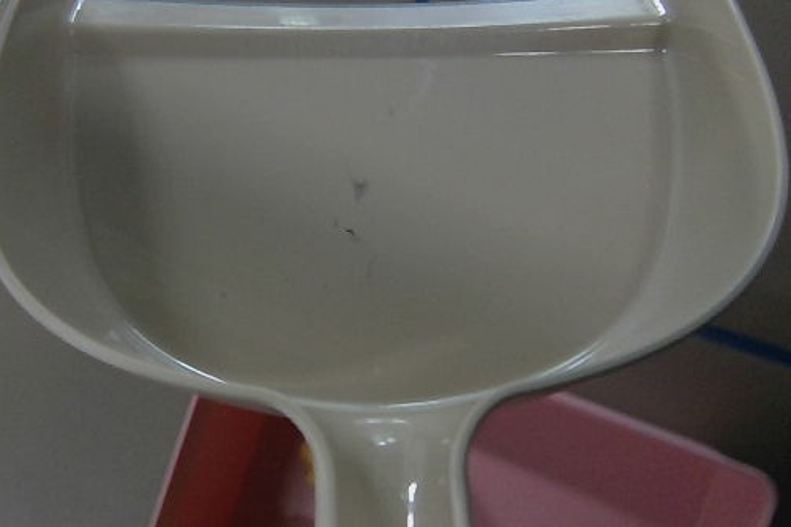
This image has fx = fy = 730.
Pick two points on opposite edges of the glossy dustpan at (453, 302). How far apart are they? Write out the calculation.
True size ≈ 17.7 cm
Edges: (27, 308), (728, 299)
Size in the image = sqrt((728 - 27)^2 + (308 - 299)^2) = 701 px
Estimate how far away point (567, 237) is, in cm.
23.8
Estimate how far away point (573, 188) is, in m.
0.245
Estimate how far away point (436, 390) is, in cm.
21.5
